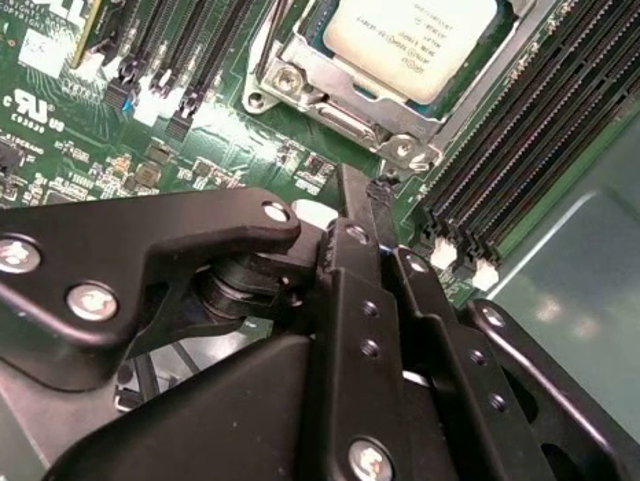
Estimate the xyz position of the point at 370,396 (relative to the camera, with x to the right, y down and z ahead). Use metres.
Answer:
(0.007, 0.021, 0.074)

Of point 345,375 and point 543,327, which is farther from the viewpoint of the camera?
point 543,327

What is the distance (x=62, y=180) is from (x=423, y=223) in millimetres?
133

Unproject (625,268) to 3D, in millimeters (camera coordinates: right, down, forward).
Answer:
(97, 9, 173)

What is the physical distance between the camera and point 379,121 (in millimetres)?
182

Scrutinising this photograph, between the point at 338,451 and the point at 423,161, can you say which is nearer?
the point at 338,451

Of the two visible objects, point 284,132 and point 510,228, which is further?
point 510,228

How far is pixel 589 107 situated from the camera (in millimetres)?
187

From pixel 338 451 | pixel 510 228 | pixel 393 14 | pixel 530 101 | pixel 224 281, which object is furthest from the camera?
pixel 510 228

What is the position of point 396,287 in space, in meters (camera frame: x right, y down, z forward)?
(0.017, 0.010, 0.120)

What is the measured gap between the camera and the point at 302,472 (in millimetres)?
63

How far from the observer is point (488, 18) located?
165mm

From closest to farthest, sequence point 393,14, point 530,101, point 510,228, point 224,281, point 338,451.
point 338,451 < point 224,281 < point 393,14 < point 530,101 < point 510,228

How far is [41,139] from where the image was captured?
0.615 ft

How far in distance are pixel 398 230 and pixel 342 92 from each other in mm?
63

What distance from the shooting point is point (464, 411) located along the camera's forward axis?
3.23 inches

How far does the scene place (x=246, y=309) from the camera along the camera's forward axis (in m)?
0.11

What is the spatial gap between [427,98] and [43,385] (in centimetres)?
14.5

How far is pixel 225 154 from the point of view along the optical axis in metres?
0.19

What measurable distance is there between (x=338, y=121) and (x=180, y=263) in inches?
4.10

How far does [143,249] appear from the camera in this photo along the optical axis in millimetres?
83

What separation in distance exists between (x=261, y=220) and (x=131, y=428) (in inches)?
2.15

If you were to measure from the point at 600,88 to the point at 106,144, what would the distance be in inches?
6.76
